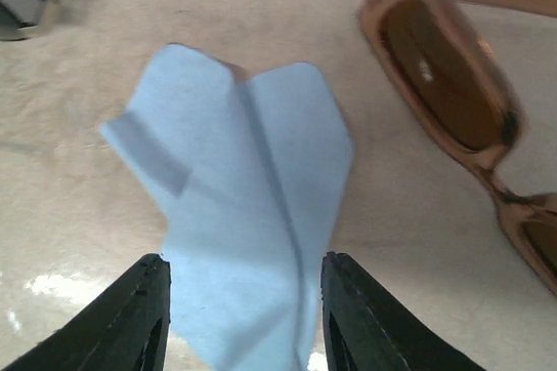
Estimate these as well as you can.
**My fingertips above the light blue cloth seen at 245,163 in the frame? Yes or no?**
No.

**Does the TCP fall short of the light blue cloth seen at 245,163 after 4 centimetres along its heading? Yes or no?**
yes

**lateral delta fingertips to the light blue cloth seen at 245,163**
My estimate is 0.1 centimetres left.

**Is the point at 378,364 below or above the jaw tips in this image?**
In the image, the point at 378,364 is below the jaw tips.

